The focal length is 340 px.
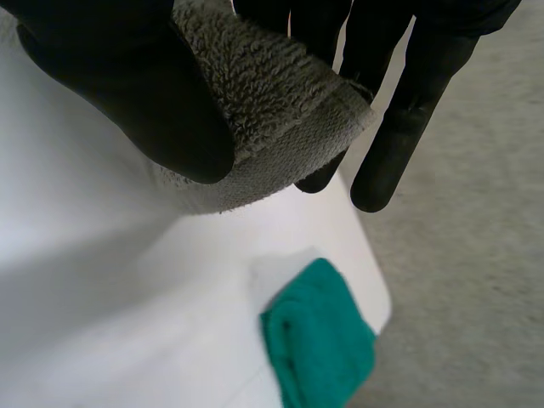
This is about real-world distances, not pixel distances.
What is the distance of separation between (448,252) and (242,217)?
0.453 m

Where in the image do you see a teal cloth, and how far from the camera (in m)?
(319, 336), 0.416 m

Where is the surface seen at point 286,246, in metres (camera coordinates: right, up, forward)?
(0.027, -0.072, 0.530)

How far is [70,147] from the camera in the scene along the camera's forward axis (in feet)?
1.084

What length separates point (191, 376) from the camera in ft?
1.130

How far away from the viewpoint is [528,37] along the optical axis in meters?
0.536

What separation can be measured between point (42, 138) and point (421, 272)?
0.704 meters

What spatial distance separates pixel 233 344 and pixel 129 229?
0.590ft

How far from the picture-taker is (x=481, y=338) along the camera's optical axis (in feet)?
2.198

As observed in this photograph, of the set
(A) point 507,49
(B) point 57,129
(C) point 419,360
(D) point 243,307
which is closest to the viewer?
(B) point 57,129

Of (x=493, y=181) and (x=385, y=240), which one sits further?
(x=385, y=240)

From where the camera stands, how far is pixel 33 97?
321mm

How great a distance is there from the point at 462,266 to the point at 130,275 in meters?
0.622

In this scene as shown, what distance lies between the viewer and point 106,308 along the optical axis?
30.6 cm

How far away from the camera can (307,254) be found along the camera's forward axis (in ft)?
1.855

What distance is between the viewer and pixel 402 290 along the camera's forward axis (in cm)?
74.6

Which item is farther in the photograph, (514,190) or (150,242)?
(514,190)

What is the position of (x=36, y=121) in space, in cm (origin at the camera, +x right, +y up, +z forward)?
(-22.1, 7.5, 31.5)
